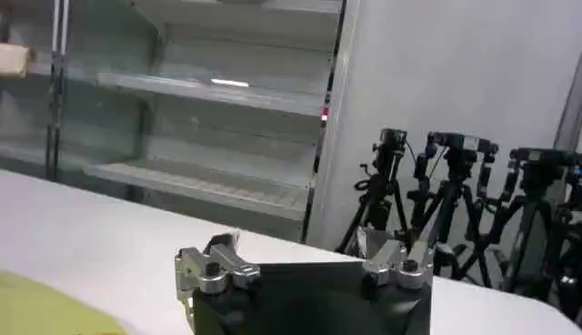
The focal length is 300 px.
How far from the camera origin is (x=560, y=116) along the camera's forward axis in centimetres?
139.9

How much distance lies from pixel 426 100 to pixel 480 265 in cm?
77.6

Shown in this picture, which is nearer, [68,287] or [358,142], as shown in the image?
[68,287]

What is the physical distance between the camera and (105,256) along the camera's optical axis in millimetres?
419

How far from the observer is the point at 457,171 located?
43.78 inches

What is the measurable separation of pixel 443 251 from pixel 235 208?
920 mm

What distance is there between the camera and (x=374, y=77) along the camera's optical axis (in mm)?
1476

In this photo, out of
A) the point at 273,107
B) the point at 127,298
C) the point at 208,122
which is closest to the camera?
the point at 127,298

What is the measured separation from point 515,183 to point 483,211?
0.172 meters

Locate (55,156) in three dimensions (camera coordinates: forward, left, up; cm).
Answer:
(108.6, 87.4, 6.3)

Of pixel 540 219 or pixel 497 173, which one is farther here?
pixel 497 173

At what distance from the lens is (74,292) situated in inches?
13.18

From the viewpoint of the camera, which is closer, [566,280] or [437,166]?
[566,280]

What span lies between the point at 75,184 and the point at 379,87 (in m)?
1.398

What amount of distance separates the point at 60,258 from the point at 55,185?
1.229 feet

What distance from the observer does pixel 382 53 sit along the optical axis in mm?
1459

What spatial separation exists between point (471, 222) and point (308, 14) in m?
0.982

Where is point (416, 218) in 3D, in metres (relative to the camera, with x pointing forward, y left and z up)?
(1.110, -0.452, -0.168)

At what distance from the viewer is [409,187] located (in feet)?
4.655

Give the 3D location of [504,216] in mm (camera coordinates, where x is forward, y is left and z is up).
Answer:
(1164, -818, -166)

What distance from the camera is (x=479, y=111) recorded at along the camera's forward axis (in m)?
1.437

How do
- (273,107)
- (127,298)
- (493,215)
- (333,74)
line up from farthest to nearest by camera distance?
(493,215) → (273,107) → (333,74) → (127,298)

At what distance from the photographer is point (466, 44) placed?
55.31 inches
